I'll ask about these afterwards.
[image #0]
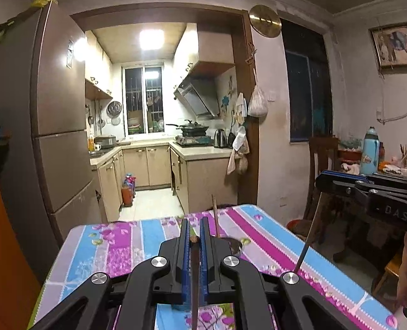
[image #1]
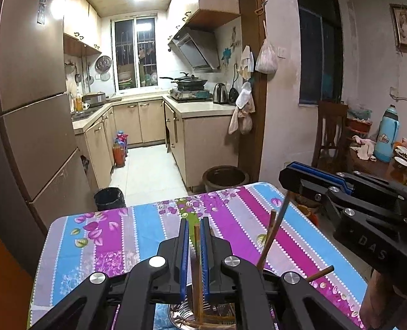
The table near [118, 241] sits 44 cm from the camera.
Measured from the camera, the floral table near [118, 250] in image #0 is 51 cm away.
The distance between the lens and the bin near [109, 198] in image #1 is 148 cm.
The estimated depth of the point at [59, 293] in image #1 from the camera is 27 cm.
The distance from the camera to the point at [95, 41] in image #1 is 205 cm.
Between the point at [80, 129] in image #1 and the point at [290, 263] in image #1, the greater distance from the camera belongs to the point at [80, 129] in image #1.
